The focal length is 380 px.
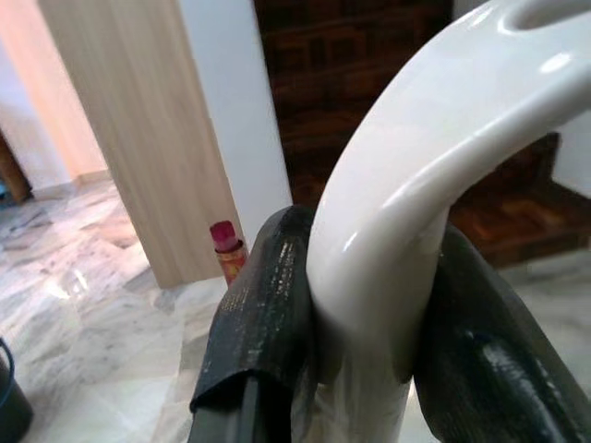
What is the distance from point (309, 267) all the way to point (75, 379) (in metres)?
1.392

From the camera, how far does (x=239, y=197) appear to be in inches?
36.76

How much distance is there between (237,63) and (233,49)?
3.1 cm

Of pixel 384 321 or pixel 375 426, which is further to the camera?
pixel 375 426

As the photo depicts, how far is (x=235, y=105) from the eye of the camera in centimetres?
86.9

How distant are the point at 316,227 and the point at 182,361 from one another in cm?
122.6

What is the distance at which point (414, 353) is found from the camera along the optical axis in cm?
6.6

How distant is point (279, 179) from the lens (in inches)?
36.36

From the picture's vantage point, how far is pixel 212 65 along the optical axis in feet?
2.776

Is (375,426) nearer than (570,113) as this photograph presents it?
No

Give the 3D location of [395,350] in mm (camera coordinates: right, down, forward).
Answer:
(17, 22, 63)

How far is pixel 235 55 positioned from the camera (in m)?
0.844

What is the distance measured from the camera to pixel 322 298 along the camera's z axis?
5.9 cm

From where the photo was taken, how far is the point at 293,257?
66mm

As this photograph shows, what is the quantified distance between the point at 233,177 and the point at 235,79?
22.6cm

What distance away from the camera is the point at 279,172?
91.8 cm

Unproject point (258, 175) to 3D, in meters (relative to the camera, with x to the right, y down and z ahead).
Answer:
(-0.090, -0.102, 0.917)

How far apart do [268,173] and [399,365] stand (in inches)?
34.05

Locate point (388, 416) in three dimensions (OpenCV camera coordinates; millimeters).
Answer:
(20, 42, 78)

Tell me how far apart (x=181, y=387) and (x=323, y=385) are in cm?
113.9
